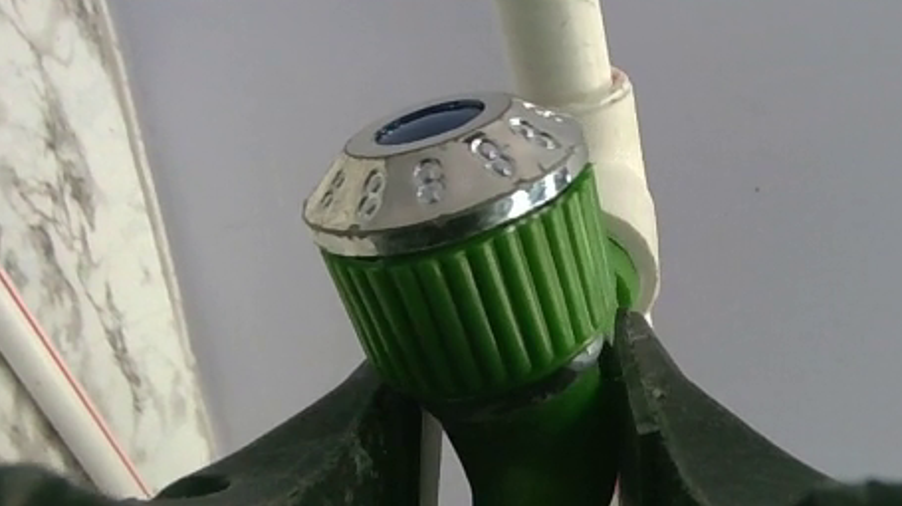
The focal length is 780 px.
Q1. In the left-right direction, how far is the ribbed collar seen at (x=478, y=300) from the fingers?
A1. 4 mm left, roughly.

